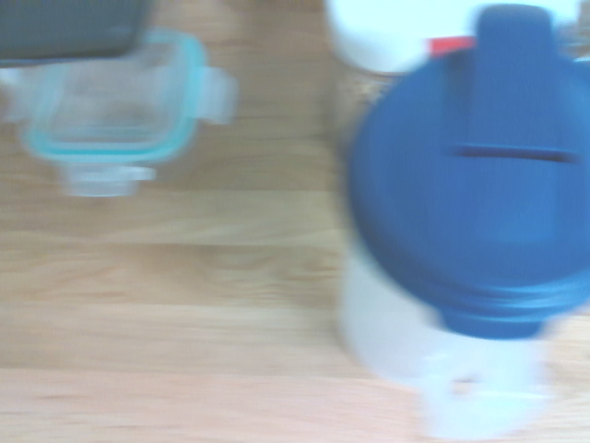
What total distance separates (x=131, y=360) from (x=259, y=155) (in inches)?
7.78

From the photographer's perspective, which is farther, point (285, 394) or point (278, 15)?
point (278, 15)

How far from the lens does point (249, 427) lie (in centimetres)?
39.0

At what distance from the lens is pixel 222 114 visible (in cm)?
50.6

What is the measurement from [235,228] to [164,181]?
0.076 meters

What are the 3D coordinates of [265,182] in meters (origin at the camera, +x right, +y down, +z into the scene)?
(-0.026, -0.029, 0.478)

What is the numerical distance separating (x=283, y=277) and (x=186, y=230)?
0.295 feet

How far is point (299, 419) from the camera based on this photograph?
39.2 centimetres

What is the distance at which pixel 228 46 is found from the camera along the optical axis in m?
0.539

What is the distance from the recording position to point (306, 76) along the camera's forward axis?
20.60 inches

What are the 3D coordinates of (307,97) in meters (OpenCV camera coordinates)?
(0.010, -0.109, 0.513)

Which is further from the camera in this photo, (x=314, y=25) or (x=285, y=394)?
(x=314, y=25)

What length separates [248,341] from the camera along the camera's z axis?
0.418m

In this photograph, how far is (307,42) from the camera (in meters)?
0.539

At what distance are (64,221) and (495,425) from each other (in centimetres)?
36.3

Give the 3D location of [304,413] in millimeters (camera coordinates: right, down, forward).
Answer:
(6, 138, 394)

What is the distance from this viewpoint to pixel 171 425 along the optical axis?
0.393m

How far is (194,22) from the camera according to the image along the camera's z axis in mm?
552

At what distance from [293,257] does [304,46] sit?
21.5 centimetres

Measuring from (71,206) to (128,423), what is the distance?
18.4cm
